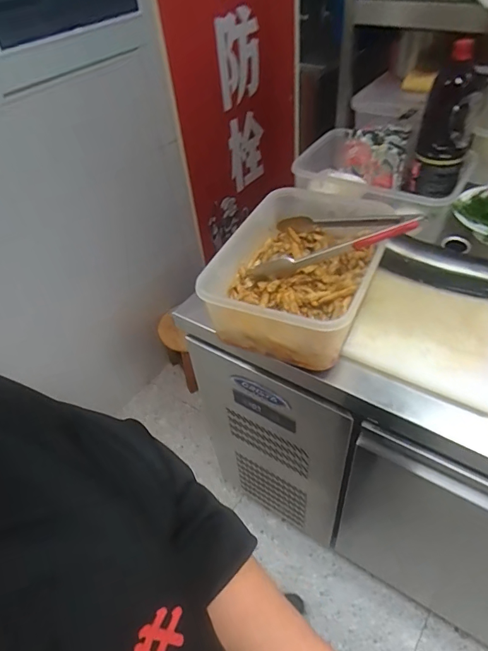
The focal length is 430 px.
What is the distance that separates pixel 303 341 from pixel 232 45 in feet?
3.57

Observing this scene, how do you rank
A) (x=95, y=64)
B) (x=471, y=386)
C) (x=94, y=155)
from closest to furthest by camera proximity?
(x=471, y=386)
(x=95, y=64)
(x=94, y=155)

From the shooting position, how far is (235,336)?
0.70m

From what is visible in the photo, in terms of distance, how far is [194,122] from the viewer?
1.41 metres

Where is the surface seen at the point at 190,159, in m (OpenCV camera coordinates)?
(-0.178, -0.562, 1.521)

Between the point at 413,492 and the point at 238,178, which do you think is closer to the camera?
the point at 413,492

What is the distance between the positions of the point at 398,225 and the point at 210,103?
3.135 ft

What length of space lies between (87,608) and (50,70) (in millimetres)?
1116

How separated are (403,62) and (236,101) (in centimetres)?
57.0

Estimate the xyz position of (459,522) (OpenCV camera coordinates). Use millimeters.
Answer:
(557, 511, 1079)

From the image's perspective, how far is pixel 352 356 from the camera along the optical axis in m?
0.69

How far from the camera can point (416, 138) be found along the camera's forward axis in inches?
35.86

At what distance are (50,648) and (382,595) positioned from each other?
1229 mm

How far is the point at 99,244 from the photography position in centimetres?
177.6

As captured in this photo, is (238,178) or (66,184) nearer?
(66,184)

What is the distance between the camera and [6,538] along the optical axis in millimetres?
160

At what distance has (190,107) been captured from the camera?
136.0 centimetres

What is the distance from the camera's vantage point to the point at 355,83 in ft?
3.43

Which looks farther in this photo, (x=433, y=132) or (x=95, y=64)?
(x=95, y=64)

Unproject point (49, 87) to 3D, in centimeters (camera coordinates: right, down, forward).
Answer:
(-43.2, -52.8, 101.2)

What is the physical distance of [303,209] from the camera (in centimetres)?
85.5

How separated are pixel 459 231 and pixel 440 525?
2.462 feet

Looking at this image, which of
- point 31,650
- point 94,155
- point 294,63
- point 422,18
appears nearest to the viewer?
point 31,650
